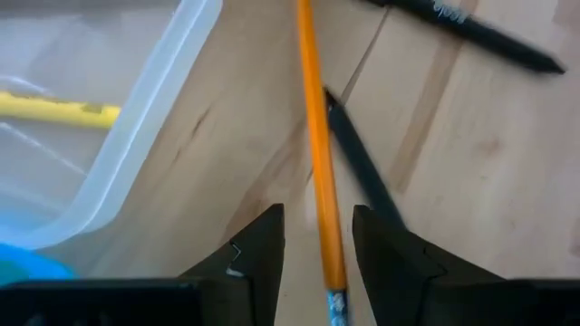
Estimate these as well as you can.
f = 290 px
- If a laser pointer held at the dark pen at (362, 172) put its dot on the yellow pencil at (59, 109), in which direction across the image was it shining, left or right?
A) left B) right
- A
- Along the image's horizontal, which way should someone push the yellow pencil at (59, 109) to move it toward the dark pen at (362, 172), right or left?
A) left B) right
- B
